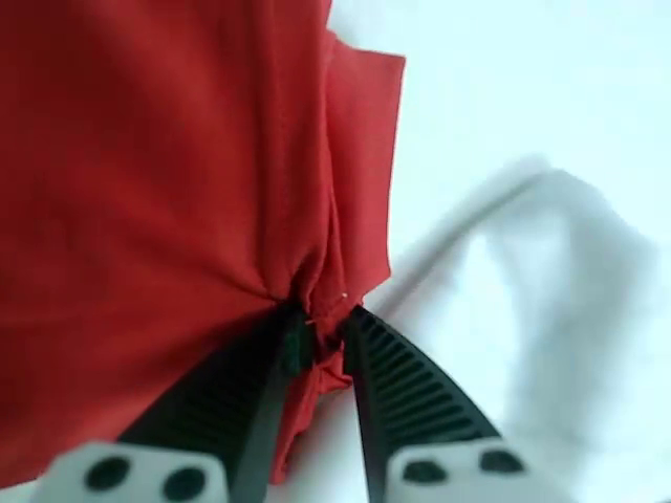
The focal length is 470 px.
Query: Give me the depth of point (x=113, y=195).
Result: 0.117 metres, roughly.
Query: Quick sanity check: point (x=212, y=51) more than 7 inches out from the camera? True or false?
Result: False.
